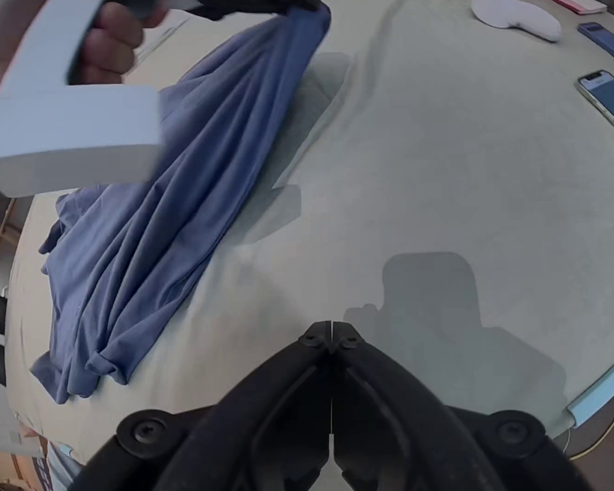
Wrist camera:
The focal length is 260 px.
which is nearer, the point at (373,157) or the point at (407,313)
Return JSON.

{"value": "point at (407,313)"}

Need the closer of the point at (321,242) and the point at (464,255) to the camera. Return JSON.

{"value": "point at (464,255)"}

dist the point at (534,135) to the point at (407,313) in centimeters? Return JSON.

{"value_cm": 16.9}

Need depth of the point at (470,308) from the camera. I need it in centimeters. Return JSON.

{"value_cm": 12.8}

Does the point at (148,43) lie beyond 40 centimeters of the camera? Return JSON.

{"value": true}

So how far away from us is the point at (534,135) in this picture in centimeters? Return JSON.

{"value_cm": 14.0}

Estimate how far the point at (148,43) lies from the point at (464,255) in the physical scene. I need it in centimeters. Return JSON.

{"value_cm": 152.4}

